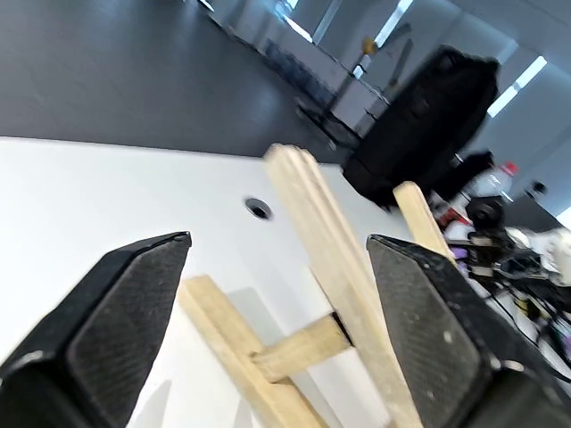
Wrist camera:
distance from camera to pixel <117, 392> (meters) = 0.060
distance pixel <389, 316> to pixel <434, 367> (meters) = 0.025
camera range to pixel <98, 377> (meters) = 0.054
